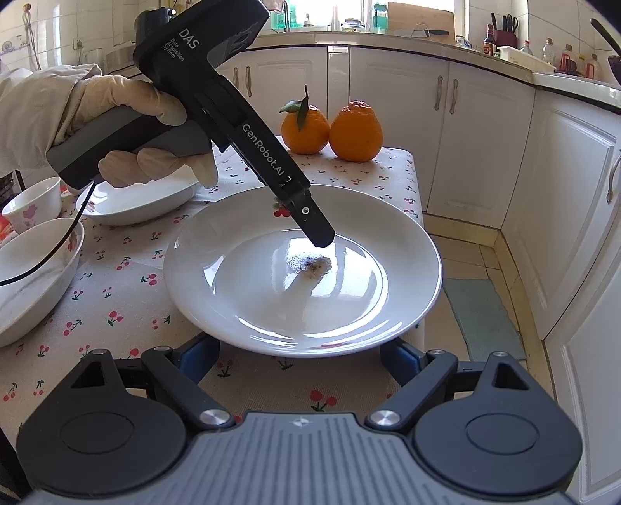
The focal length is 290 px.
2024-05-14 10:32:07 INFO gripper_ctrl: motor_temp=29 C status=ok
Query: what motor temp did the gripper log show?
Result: 29 C
Query: whats closer to the camera the plate at (x=303, y=295) or the point at (x=153, y=52)
Result: the point at (x=153, y=52)
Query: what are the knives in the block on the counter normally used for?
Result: They're normally used for cutting and slicing food.
Query: Quick one: depth of the point at (x=205, y=265)?
Result: 0.177 m
Query: What's the z-distance of the point at (x=367, y=281) from the camera?
Result: 0.177 m
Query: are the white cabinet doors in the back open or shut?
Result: shut
Query: Find which of the point at (x=113, y=141) and the tablecloth at (x=116, y=310) lies farther from the camera.
Result: the tablecloth at (x=116, y=310)
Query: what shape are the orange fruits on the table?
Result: round
